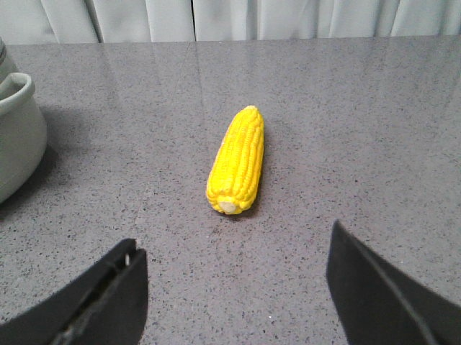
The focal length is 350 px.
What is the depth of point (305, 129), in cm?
47.9
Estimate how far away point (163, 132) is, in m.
0.486
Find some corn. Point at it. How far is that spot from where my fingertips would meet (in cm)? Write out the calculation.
Where the fingertips would meet: pixel (237, 261), depth ≈ 11.7 cm
Corn: pixel (233, 182), depth ≈ 34.1 cm
Forward = object depth − fingertip depth = 34.1 − 11.7 = 22.4 cm
Right of the fingertips ≈ 0.2 cm
Down from the fingertips ≈ -1.4 cm
Straight-line distance = √(forward² + right² + down²) = √(22.4² + 0.2² + (-1.4)²) = 22.4 cm
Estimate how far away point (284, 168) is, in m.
0.420
